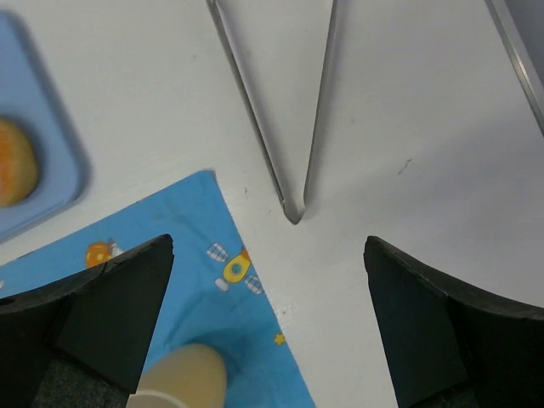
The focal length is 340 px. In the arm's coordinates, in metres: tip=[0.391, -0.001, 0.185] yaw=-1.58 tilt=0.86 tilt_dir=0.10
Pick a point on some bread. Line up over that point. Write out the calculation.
Bread: at (18, 161)
Going straight down, the gripper lands at: (298, 218)
Gap right in the image ≈ -0.266 m
Gap up in the image ≈ 0.055 m
Image right, in the arm's axes = (cos(yaw), sin(yaw)) = (cos(-1.58), sin(-1.58)) = (-0.009, -1.000)
Image up, in the arm's axes = (-sin(yaw), cos(yaw)) = (1.000, -0.009)
Move = gap right × image right + gap up × image up = -0.266 × (-0.009, -1.000) + 0.055 × (1.000, -0.009) = (0.057, 0.266) m
Goal = tip + move = (0.391, -0.001) + (0.057, 0.266) = (0.448, 0.265) m
Distance to move = √(0.057² + 0.266²) = 0.272 m
Already lined up (within 0.02 m)? 0.272 ≥ 0.02, so no
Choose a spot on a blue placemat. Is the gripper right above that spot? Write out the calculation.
Blue placemat: at (216, 306)
Going straight down, the gripper lands at: (298, 218)
Gap right in the image ≈ -0.081 m
Gap up in the image ≈ -0.089 m
Image right, in the arm's axes = (cos(yaw), sin(yaw)) = (cos(-1.58), sin(-1.58)) = (-0.009, -1.000)
Image up, in the arm's axes = (-sin(yaw), cos(yaw)) = (1.000, -0.009)
Move = gap right × image right + gap up × image up = -0.081 × (-0.009, -1.000) + (-0.089) × (1.000, -0.009) = (-0.088, 0.082) m
Goal = tip + move = (0.391, -0.001) + (-0.088, 0.082) = (0.303, 0.081) m
Distance to move = √((-0.088)² + 0.082²) = 0.120 m
Lined up (within 0.02 m)? 0.120 ≥ 0.02, so no
